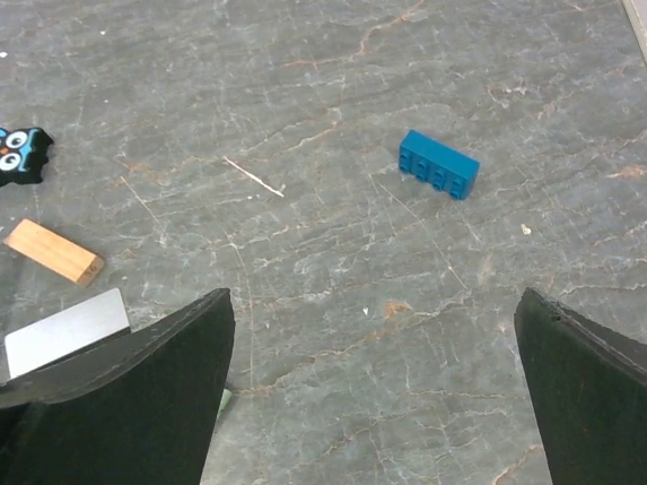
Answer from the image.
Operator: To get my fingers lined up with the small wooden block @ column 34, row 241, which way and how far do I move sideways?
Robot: 26.6 centimeters left
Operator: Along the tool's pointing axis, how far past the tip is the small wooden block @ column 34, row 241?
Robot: 15.6 centimeters
